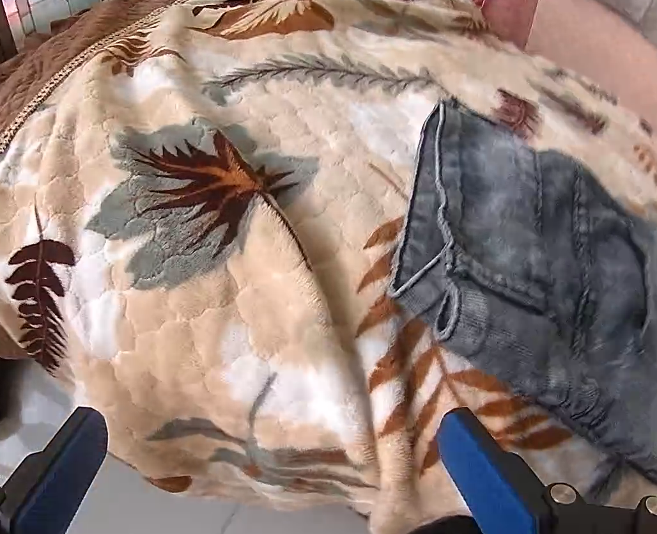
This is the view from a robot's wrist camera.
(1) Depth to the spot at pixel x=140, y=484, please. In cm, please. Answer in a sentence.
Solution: It's roughly 45.8 centimetres from the lens.
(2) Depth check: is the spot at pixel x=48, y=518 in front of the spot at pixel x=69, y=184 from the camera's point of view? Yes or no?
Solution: Yes.
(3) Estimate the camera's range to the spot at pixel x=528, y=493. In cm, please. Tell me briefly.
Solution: 6.5 centimetres from the camera.
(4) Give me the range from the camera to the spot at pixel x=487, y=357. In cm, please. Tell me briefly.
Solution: Depth: 15.8 centimetres.
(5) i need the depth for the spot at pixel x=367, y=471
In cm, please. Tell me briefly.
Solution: 17.9 centimetres or so.
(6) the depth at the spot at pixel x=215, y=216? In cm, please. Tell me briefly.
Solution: Around 20.2 centimetres.
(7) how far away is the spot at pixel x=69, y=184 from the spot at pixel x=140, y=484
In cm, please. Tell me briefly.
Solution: About 46.2 centimetres.
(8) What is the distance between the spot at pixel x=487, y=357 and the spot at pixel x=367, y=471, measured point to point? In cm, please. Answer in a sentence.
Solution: It's about 8.3 centimetres.
